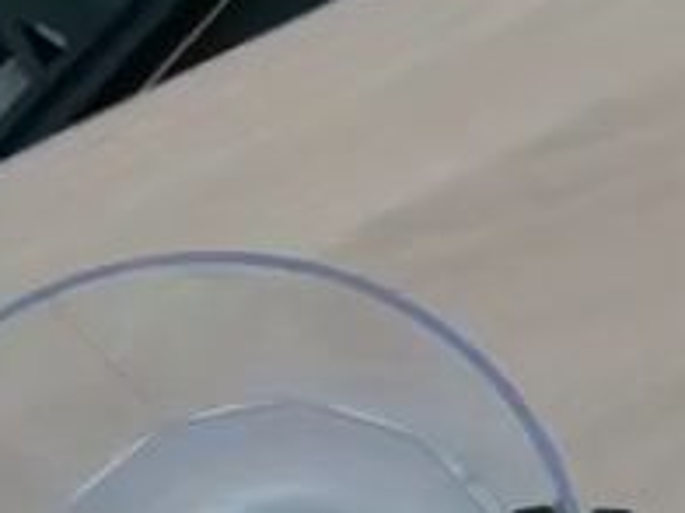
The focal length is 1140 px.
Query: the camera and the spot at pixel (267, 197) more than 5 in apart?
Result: yes
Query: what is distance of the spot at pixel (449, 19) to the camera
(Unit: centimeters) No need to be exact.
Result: roughly 24 cm
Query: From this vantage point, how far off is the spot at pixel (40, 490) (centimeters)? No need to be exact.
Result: roughly 14 cm
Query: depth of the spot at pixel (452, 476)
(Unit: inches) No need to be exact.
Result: roughly 5 in
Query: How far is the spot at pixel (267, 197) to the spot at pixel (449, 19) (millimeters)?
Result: roughly 55 mm
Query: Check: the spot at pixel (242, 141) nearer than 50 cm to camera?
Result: yes
